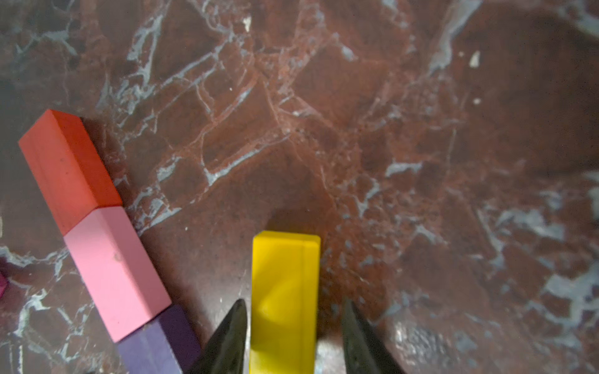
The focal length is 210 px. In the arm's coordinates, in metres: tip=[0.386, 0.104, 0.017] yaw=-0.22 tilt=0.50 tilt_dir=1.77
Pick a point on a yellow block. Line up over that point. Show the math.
Yellow block: pixel (284, 297)
Where the gripper would land: (293, 307)
Gap right in the image ~ -0.003 m
Gap up in the image ~ 0.008 m
Image right, in the arm's axes = (cos(yaw), sin(yaw)) = (cos(-0.22), sin(-0.22)) = (0.976, -0.218)
Image up, in the arm's axes = (-sin(yaw), cos(yaw)) = (0.218, 0.976)
Move = gap right * image right + gap up * image up = -0.003 * (0.976, -0.218) + 0.008 * (0.218, 0.976) = (-0.001, 0.008) m
Target = tip + move = (0.386, 0.104) + (-0.001, 0.008) = (0.385, 0.112) m
Distance to move = sqrt((-0.001)**2 + 0.008**2) = 0.008 m
Lined up before moving (within 0.02 m)? 0.008 < 0.02, so yes
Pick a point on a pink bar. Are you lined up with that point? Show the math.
Pink bar: pixel (116, 271)
Where the gripper would land: (293, 307)
Gap right in the image ~ -0.090 m
Gap up in the image ~ 0.011 m
Image right, in the arm's axes = (cos(yaw), sin(yaw)) = (cos(-0.22), sin(-0.22)) = (0.976, -0.218)
Image up, in the arm's axes = (-sin(yaw), cos(yaw)) = (0.218, 0.976)
Move = gap right * image right + gap up * image up = -0.090 * (0.976, -0.218) + 0.011 * (0.218, 0.976) = (-0.085, 0.030) m
Target = tip + move = (0.386, 0.104) + (-0.085, 0.030) = (0.301, 0.134) m
Distance to move = sqrt((-0.085)**2 + 0.030**2) = 0.090 m
Lined up (within 0.02 m)? 0.090 >= 0.02, so no
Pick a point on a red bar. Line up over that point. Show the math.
Red bar: pixel (69, 168)
Where the gripper would land: (293, 307)
Gap right in the image ~ -0.120 m
Gap up in the image ~ 0.059 m
Image right, in the arm's axes = (cos(yaw), sin(yaw)) = (cos(-0.22), sin(-0.22)) = (0.976, -0.218)
Image up, in the arm's axes = (-sin(yaw), cos(yaw)) = (0.218, 0.976)
Move = gap right * image right + gap up * image up = -0.120 * (0.976, -0.218) + 0.059 * (0.218, 0.976) = (-0.104, 0.084) m
Target = tip + move = (0.386, 0.104) + (-0.104, 0.084) = (0.282, 0.188) m
Distance to move = sqrt((-0.104)**2 + 0.084**2) = 0.134 m
Lined up before moving (within 0.02 m)? 0.134 >= 0.02, so no
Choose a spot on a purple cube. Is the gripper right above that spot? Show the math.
Purple cube: pixel (155, 347)
Where the gripper would land: (293, 307)
Gap right in the image ~ -0.068 m
Gap up in the image ~ -0.023 m
Image right, in the arm's axes = (cos(yaw), sin(yaw)) = (cos(-0.22), sin(-0.22)) = (0.976, -0.218)
Image up, in the arm's axes = (-sin(yaw), cos(yaw)) = (0.218, 0.976)
Move = gap right * image right + gap up * image up = -0.068 * (0.976, -0.218) + (-0.023) * (0.218, 0.976) = (-0.071, -0.008) m
Target = tip + move = (0.386, 0.104) + (-0.071, -0.008) = (0.315, 0.096) m
Distance to move = sqrt((-0.071)**2 + (-0.008)**2) = 0.071 m
Lined up (within 0.02 m)? 0.071 >= 0.02, so no
